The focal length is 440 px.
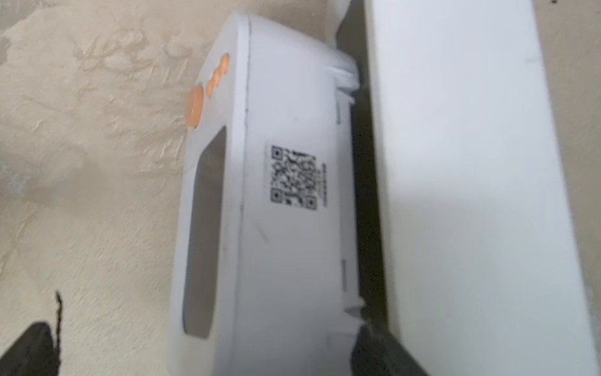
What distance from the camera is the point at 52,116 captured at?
173 mm

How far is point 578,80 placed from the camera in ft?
0.633

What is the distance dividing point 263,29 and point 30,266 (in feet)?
0.429

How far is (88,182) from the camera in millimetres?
172

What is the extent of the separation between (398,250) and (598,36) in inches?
5.77

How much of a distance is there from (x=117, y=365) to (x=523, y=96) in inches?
6.13

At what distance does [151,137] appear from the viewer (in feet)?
0.577

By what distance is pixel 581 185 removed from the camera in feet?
0.618

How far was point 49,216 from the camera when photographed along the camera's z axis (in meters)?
0.169

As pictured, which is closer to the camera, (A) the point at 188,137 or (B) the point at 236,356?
(B) the point at 236,356

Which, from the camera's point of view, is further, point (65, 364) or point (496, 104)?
point (65, 364)

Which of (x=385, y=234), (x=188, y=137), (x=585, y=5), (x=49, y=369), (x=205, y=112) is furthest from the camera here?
(x=585, y=5)

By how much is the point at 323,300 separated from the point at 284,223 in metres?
0.019

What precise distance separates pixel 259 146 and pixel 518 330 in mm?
65

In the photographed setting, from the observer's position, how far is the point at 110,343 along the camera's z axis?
167mm

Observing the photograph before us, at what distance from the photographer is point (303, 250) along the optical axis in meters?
0.114

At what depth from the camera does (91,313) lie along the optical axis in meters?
0.167

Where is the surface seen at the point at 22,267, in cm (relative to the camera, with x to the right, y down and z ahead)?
(-11.3, 3.1, 16.6)

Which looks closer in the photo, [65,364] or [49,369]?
[49,369]

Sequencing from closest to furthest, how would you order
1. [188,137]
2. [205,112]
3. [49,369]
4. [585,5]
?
1. [49,369]
2. [205,112]
3. [188,137]
4. [585,5]

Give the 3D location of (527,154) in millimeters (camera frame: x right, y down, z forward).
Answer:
(50, -8, 115)

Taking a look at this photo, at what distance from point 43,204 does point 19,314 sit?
0.041 meters

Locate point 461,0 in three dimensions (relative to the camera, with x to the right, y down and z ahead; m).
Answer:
(0.040, -0.045, 0.117)
